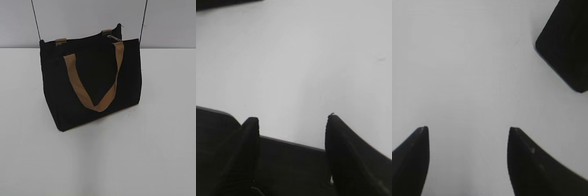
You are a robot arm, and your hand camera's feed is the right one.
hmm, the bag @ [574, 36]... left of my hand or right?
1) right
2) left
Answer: 1
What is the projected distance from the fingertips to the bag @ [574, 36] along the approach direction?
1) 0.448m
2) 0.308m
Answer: 2
